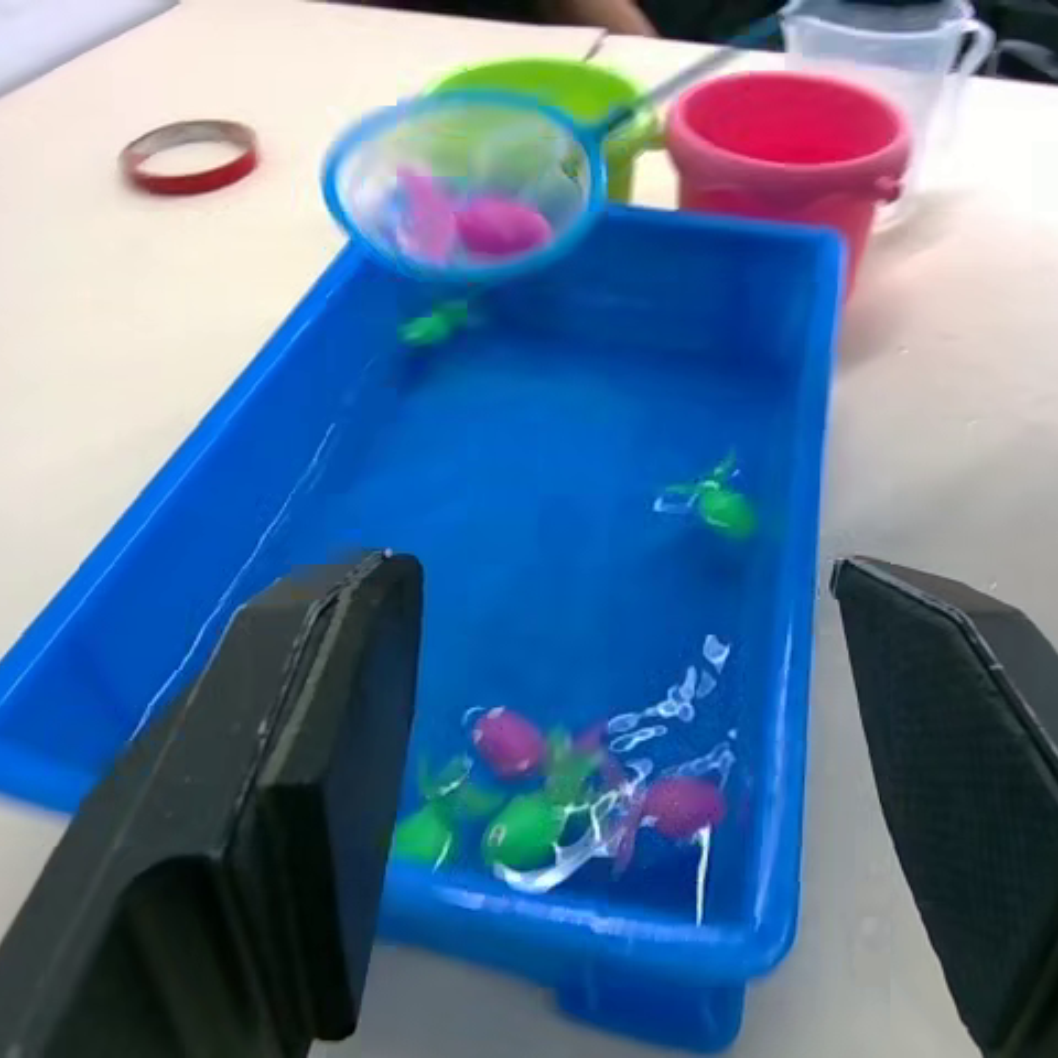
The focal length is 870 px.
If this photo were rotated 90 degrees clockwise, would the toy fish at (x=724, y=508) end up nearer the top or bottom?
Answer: bottom
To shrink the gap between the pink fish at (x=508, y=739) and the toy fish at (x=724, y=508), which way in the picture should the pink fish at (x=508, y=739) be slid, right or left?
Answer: right
